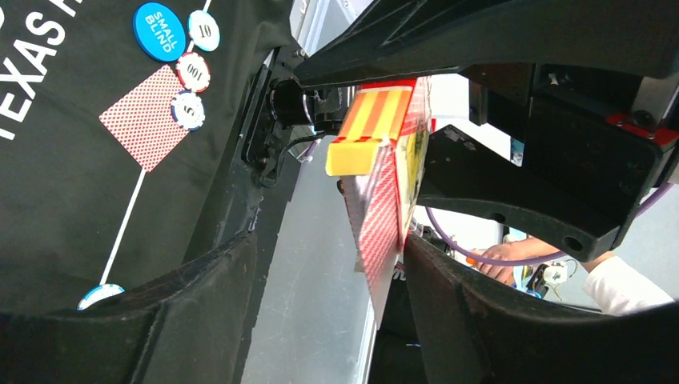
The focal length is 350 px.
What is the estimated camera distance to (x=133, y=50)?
0.303m

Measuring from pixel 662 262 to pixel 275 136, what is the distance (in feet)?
8.474

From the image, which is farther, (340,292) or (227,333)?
(340,292)

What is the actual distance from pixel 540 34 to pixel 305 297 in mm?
520

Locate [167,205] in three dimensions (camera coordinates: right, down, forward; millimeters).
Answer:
(-163, 10, 339)

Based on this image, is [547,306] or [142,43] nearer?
[547,306]

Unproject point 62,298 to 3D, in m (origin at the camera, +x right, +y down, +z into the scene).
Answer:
(-0.209, 0.080, 0.264)

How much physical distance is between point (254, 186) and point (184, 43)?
18.0 cm

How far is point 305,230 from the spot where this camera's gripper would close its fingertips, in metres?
0.406

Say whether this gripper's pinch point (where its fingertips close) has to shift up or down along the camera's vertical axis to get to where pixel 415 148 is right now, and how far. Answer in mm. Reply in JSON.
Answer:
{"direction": "up", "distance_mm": 37}

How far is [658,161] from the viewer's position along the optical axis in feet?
0.366

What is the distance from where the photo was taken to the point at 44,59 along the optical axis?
247 millimetres

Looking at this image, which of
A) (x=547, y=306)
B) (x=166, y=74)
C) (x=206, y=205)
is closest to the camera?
(x=547, y=306)

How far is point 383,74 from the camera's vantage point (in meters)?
0.129

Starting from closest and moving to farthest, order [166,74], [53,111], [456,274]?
[456,274], [53,111], [166,74]

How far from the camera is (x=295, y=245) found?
1.738 feet

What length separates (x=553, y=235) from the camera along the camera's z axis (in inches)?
5.90

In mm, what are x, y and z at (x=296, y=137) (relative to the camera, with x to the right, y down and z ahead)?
(-54, -85, 509)

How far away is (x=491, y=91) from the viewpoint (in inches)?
6.67

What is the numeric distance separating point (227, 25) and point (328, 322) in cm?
50.3

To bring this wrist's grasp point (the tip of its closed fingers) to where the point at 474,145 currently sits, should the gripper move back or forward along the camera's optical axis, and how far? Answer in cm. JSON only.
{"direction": "forward", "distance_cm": 2.6}

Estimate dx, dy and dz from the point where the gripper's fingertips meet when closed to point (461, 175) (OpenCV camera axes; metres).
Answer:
(0.065, -0.027, 0.018)

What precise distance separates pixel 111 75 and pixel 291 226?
301 mm

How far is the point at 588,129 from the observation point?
0.411 feet

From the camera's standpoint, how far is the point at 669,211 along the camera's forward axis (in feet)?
6.799

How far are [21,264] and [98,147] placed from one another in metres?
0.101
